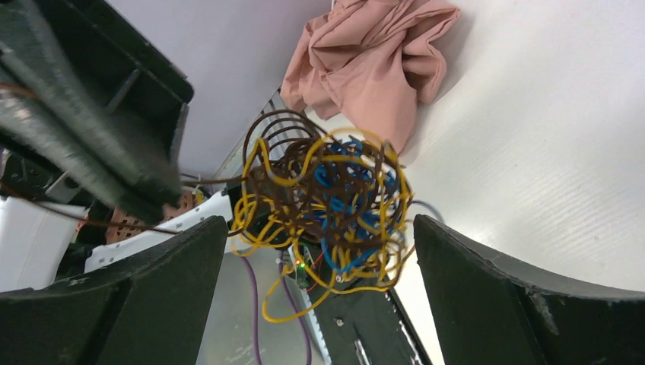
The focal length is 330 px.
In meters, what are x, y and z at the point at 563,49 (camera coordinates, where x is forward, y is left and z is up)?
(0.308, -0.230, 0.127)

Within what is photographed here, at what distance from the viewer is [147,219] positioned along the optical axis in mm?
86

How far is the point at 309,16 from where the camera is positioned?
0.566 meters

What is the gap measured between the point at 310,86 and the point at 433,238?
0.416 metres

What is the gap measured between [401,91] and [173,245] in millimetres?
328

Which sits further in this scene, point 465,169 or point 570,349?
point 465,169

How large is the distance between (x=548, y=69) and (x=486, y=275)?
0.318 meters

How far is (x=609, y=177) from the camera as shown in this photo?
0.263 metres

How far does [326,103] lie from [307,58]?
9.2 centimetres

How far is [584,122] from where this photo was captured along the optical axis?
0.929ft

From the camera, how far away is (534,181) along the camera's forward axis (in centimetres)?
30.0

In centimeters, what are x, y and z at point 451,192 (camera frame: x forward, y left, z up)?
(35.4, -14.1, -0.9)

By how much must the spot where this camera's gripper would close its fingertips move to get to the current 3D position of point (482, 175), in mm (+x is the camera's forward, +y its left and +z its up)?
(185, -167, 25)

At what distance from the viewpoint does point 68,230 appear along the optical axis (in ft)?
0.910

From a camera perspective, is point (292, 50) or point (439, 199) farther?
point (292, 50)

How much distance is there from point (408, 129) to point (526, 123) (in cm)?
11.9

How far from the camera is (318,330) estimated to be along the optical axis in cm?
43.8

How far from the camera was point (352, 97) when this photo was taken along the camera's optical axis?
42.5cm

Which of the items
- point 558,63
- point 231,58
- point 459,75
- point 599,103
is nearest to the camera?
point 599,103

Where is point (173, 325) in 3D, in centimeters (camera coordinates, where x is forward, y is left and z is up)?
(9.8, 4.4, -4.3)

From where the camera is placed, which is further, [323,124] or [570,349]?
[323,124]

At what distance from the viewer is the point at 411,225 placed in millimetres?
380

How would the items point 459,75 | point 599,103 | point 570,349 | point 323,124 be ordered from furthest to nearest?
1. point 323,124
2. point 459,75
3. point 599,103
4. point 570,349

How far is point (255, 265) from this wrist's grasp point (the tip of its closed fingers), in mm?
455

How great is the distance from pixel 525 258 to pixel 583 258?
4.1 cm

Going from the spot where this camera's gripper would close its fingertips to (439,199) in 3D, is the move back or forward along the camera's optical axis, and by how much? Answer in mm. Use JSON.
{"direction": "forward", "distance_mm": 213}

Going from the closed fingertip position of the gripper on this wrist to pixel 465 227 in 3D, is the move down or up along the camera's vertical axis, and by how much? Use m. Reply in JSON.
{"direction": "down", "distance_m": 0.028}
